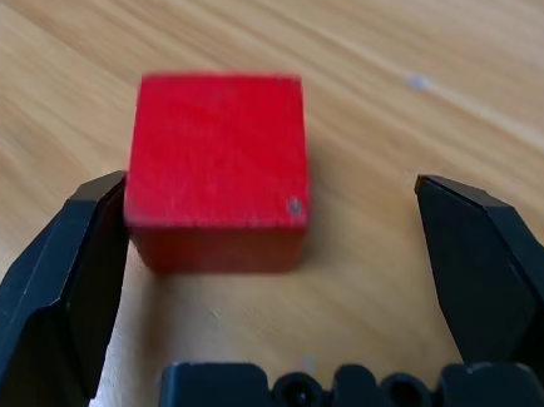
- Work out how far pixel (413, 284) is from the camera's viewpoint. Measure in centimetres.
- about 13.7 centimetres
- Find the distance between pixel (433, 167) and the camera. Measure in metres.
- about 0.154 metres
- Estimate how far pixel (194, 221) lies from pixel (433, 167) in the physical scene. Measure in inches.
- about 3.3 inches
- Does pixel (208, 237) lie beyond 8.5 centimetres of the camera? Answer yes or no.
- yes
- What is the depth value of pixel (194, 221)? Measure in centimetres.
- about 10.4 centimetres
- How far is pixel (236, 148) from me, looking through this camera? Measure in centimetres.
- about 11.2 centimetres
